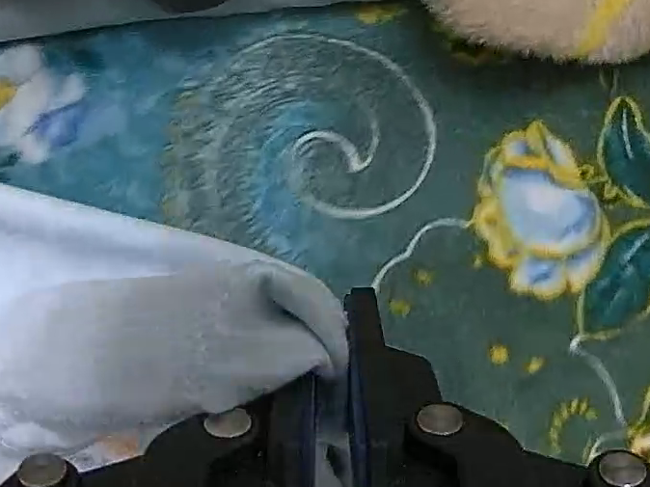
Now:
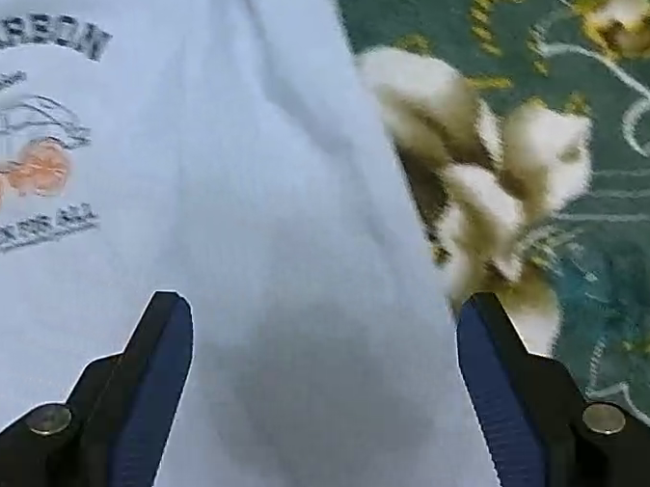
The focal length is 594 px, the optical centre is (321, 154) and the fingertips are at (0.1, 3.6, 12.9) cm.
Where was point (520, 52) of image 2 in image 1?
[574, 453]
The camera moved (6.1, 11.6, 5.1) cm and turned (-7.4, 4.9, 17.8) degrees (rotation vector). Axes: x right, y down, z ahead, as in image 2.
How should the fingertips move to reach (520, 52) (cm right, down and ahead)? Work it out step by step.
Same point in image 1: (574, 453)
Lens distortion: too large to triangulate
Depth by eye ≈ 22.4 cm
Right of the camera ≈ 7.9 cm
Down from the camera ≈ -4.1 cm
From the fingertips = (right, down, depth) - fingertips = (7.9, -4.1, 22.4) - (0.1, 3.6, 12.9) = (7.8, -7.7, 9.5) cm
Between the fingers? no
